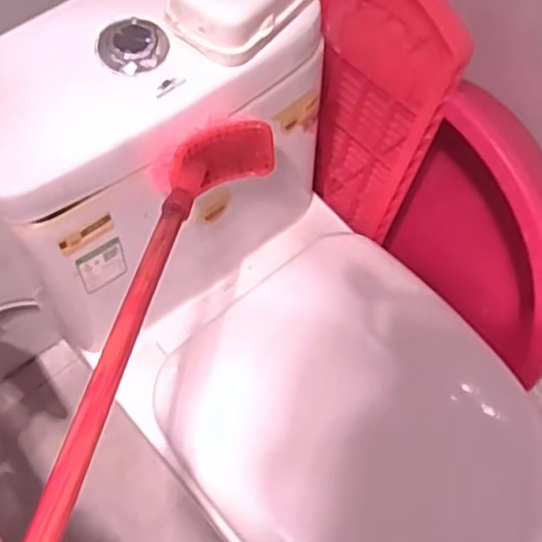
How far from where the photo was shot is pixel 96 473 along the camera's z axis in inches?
42.13

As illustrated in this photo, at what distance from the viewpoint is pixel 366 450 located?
2.245 feet

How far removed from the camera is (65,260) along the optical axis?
1.930 feet

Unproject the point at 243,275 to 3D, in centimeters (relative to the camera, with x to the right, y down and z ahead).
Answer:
(-3.2, 0.6, 82.0)

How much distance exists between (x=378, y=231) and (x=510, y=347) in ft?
1.05

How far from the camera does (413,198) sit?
110.9 centimetres

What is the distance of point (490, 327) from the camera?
1.09 meters

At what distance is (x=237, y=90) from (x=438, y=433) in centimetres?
38.0

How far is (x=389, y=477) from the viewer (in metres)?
0.68

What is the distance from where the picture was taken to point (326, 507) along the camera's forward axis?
2.194 ft

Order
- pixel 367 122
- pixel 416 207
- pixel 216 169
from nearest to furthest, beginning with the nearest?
1. pixel 216 169
2. pixel 367 122
3. pixel 416 207

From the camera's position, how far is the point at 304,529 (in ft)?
2.17

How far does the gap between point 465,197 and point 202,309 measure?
0.47 metres

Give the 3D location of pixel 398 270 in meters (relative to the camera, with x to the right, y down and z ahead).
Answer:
(0.142, -0.001, 0.781)

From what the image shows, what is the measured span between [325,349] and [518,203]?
26.7 cm

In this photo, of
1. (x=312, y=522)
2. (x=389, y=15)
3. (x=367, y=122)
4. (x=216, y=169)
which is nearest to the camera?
(x=216, y=169)

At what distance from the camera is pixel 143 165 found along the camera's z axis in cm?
56.2

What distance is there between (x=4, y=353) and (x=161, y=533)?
0.39 meters

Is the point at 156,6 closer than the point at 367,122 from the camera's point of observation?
Yes

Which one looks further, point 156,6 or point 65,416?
point 65,416

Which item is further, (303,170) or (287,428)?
(303,170)

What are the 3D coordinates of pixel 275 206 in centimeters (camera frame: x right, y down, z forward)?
(0.6, -7.8, 83.1)

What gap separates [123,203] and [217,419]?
0.804 ft
